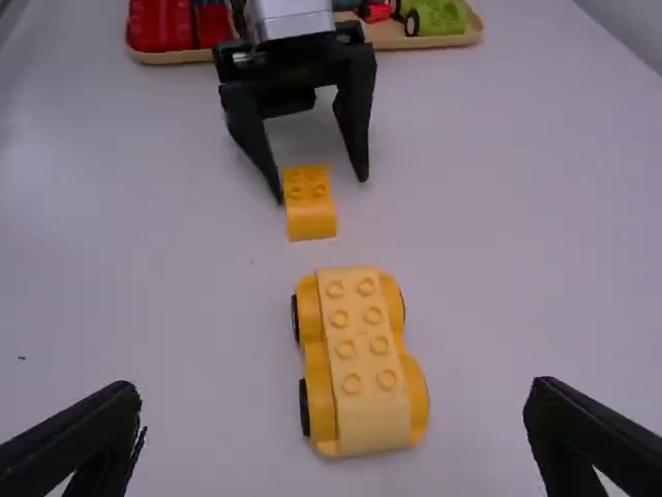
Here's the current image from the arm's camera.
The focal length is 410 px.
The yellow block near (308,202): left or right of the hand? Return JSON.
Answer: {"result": "left"}
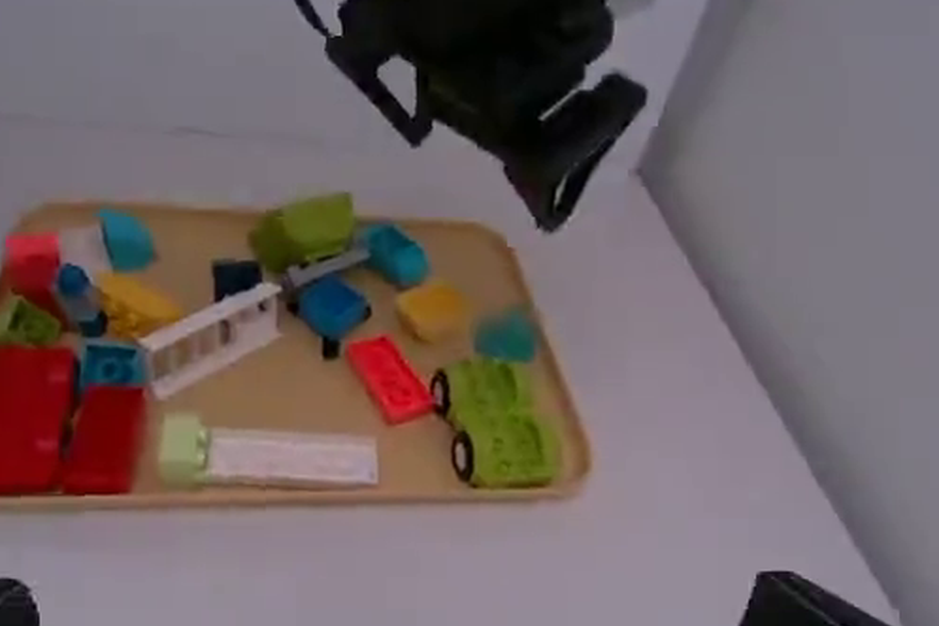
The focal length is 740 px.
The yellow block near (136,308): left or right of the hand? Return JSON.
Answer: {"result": "left"}
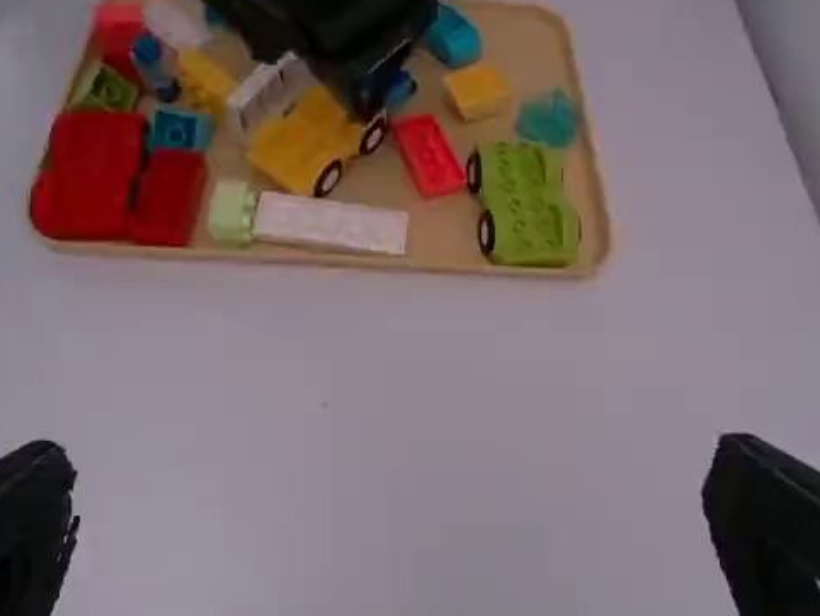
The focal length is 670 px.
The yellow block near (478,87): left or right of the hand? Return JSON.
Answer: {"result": "right"}
